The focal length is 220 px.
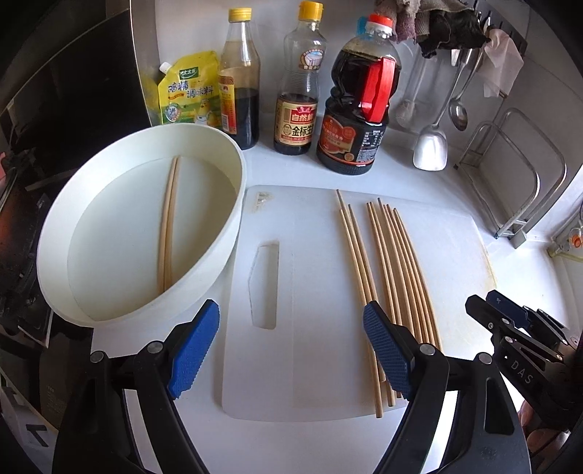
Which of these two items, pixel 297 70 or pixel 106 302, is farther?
pixel 297 70

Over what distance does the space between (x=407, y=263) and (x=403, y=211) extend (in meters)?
0.091

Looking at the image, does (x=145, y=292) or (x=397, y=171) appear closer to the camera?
(x=145, y=292)

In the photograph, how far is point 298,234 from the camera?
0.832 feet

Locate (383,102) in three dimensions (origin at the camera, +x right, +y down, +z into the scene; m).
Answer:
(0.118, -0.183, 0.229)

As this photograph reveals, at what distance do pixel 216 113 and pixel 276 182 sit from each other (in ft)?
0.603

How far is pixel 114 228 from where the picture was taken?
0.220m

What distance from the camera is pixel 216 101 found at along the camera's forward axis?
321 mm

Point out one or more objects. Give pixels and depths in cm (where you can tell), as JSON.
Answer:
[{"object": "white cutting board", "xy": [310, 292], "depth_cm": 21.7}, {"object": "yellow seasoning pouch", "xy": [190, 91], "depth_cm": 30.1}, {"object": "white round bowl", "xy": [233, 182]}]

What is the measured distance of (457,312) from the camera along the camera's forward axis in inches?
8.37

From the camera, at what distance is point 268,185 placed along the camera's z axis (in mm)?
293

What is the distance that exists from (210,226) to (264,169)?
14.3 cm

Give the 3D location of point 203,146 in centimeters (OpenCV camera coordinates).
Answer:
(-12.4, -13.7, 27.6)

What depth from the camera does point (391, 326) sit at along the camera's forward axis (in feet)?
0.281

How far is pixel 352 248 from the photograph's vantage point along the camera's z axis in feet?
0.798

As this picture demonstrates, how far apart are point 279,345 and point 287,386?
1.53 inches

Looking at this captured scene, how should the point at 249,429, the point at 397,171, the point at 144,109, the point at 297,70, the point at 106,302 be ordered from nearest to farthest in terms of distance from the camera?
the point at 249,429
the point at 106,302
the point at 297,70
the point at 144,109
the point at 397,171

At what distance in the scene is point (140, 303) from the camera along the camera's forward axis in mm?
178
